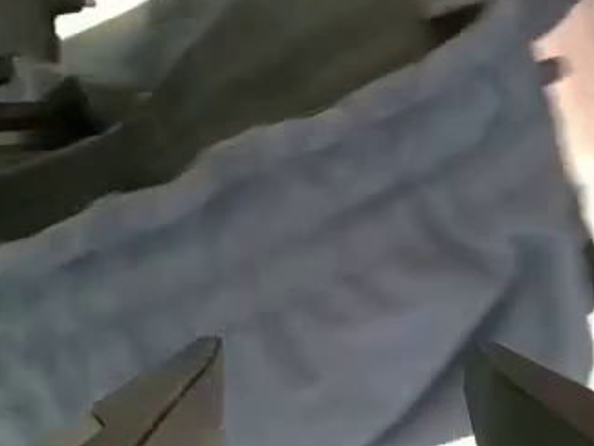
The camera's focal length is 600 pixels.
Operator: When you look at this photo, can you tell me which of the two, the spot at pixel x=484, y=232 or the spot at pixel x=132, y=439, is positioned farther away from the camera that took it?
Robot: The spot at pixel x=484, y=232
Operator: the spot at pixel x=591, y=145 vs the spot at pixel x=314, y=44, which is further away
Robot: The spot at pixel x=591, y=145
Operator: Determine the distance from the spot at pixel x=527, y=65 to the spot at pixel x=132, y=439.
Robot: Approximately 17.0 cm
